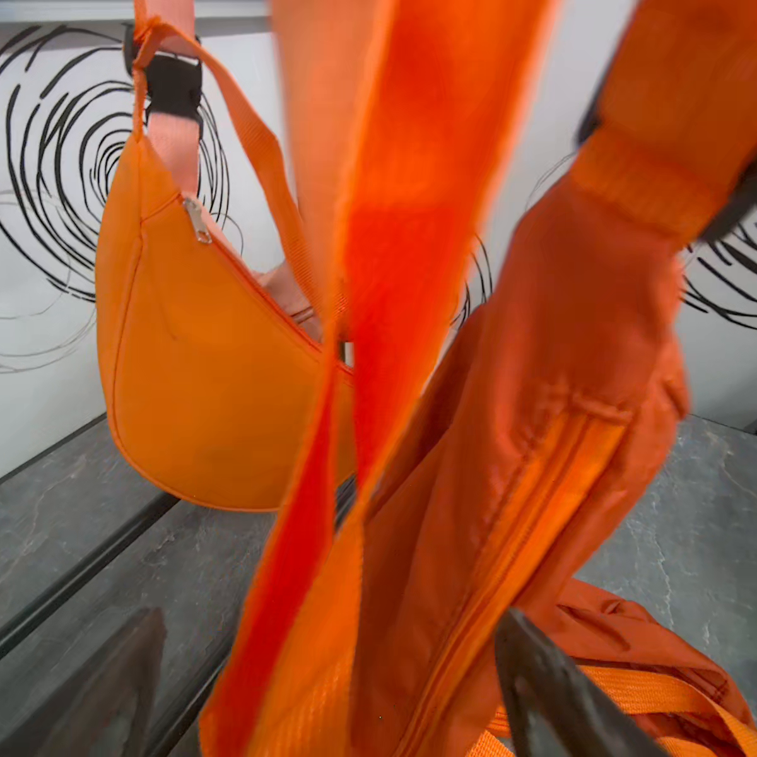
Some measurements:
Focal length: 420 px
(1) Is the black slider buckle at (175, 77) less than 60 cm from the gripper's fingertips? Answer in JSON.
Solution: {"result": true}
